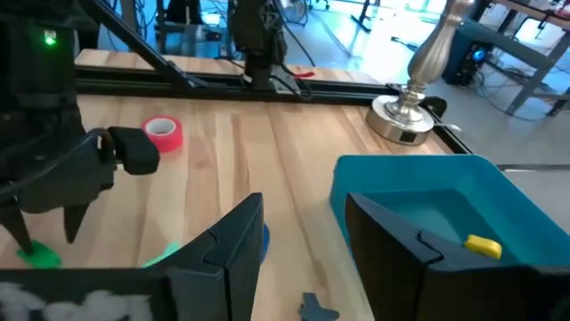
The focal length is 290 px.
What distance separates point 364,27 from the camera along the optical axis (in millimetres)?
4153

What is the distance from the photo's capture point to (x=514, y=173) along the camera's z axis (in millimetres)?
1997

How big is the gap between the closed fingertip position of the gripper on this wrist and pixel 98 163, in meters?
0.199

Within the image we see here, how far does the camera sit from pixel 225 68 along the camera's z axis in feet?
2.128

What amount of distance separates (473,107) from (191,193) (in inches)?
122.14

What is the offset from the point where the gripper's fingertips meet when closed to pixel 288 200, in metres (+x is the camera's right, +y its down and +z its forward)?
(-0.004, 0.037, 0.287)

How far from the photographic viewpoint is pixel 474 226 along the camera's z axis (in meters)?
0.413

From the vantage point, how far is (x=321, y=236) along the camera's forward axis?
14.21 inches

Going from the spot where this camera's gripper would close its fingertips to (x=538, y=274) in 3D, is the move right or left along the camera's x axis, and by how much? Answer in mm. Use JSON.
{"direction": "right", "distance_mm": 25}

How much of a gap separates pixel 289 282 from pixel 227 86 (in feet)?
1.257

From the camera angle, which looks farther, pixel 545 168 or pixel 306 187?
pixel 545 168

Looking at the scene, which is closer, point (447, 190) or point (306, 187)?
point (306, 187)

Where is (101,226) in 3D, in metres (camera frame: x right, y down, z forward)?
(-0.201, 0.075, 0.320)

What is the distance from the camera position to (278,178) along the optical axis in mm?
425

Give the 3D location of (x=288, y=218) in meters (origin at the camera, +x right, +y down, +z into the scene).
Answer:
(0.006, 0.075, 0.374)

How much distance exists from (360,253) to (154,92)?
0.518 metres

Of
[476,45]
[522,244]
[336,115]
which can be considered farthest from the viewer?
[476,45]

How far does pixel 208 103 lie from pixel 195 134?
96 millimetres

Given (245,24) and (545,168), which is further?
(545,168)

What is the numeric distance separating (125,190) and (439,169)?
0.441 meters

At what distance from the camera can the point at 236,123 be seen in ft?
1.674

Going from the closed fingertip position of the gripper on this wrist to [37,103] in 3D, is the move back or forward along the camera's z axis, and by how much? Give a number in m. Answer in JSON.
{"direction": "forward", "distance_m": 0.106}

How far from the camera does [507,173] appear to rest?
6.500 feet

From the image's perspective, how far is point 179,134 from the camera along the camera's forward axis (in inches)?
17.11

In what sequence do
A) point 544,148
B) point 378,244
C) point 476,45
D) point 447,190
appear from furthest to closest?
point 476,45
point 544,148
point 447,190
point 378,244

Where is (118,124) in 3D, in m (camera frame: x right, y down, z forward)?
(-0.258, -0.055, 0.455)

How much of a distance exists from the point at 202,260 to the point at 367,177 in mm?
373
